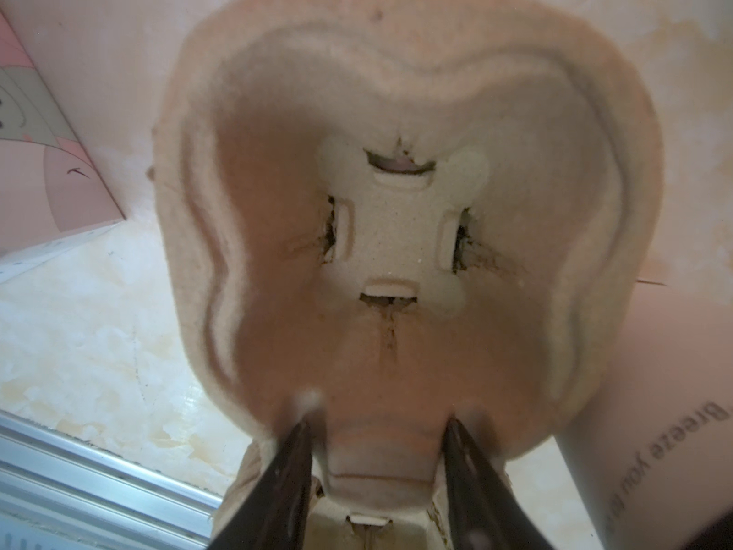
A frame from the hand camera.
* **depth reading for the takeout coffee at pixel (x=694, y=405):** 6.6 centimetres
* **farther target (pixel (x=497, y=418), pixel (x=653, y=512)):** pixel (x=497, y=418)
* **depth diff pixel (x=59, y=526) - pixel (x=568, y=338):** 15.7 centimetres
